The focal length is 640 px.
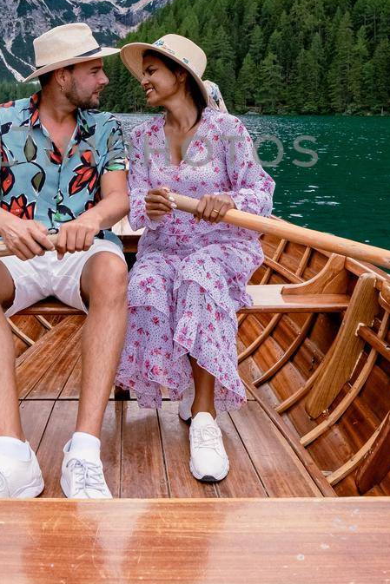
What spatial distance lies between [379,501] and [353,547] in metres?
0.25

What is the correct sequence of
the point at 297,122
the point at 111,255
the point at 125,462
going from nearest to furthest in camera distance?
the point at 111,255
the point at 125,462
the point at 297,122

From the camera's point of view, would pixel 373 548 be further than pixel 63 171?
No

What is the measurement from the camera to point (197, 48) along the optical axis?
4078 millimetres

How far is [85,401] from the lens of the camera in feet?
10.2

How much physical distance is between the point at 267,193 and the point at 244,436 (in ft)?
5.19

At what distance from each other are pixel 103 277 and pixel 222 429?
1638 millimetres

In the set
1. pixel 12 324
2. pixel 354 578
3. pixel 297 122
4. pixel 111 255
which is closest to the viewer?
pixel 354 578

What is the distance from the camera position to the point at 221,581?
1928 mm

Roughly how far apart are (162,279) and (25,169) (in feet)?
3.34

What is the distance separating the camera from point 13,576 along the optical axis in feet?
6.18

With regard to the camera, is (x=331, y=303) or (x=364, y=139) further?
(x=364, y=139)

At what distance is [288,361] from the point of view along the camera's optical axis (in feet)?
17.8

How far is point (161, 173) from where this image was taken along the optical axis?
4036 mm

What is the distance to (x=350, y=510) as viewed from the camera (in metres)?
2.27

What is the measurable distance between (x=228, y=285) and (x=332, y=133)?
59.3 meters

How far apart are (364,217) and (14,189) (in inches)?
820

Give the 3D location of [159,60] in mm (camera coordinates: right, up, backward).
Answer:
(-209, 1418, -3731)

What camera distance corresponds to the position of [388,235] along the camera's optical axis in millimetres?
20350

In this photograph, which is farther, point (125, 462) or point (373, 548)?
point (125, 462)

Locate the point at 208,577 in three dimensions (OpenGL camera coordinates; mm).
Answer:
(21, -732, -1941)

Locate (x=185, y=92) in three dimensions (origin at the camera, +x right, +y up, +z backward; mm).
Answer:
(-54, 1276, -3948)

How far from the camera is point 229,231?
4.08m
